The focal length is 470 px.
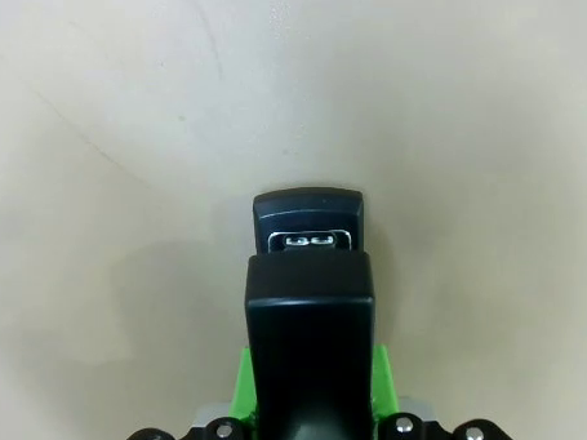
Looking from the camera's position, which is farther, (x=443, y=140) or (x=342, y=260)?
(x=443, y=140)

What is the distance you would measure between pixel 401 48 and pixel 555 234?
0.085 meters

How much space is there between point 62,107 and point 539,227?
170 mm

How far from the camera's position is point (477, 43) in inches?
5.18

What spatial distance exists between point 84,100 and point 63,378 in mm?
119

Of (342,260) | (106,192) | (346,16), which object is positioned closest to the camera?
(342,260)

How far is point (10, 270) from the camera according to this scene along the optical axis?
163 millimetres

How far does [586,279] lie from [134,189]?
170mm

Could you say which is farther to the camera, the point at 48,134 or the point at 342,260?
the point at 48,134

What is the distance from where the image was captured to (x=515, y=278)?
15.6cm

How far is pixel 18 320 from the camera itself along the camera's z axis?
0.170m

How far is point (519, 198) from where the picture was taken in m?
0.147

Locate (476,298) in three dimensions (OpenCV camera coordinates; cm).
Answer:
(6.6, 2.8, 15.9)

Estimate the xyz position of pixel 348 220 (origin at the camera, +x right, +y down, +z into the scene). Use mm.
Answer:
(17, 0, 138)

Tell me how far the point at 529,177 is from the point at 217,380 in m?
0.138

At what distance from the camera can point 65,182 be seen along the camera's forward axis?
0.151m

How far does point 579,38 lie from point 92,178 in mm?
173

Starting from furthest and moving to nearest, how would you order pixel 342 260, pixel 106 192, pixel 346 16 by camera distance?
pixel 106 192 > pixel 346 16 > pixel 342 260

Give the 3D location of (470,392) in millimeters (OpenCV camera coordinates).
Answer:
(72, 70, 172)

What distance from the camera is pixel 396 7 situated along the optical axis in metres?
0.130

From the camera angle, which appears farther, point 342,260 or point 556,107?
point 556,107

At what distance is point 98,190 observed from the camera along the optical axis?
151 millimetres

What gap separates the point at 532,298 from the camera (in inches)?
6.23
